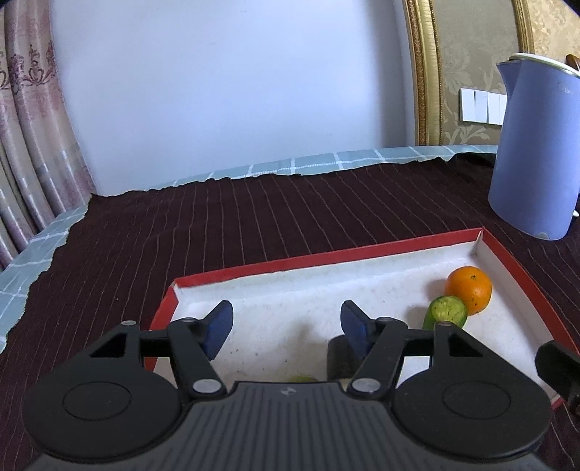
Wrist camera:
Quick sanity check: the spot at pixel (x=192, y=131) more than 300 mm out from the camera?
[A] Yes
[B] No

[A]

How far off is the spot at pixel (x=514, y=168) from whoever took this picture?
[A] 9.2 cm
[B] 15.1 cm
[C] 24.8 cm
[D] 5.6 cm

[C]

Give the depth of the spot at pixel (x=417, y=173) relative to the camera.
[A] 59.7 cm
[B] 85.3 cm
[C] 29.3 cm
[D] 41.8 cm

[D]

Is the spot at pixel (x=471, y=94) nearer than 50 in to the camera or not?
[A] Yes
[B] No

[A]

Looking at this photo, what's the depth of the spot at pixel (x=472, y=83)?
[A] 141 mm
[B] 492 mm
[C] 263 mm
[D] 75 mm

[B]

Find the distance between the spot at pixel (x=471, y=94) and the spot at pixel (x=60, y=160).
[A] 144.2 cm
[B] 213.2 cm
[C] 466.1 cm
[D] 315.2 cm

[A]

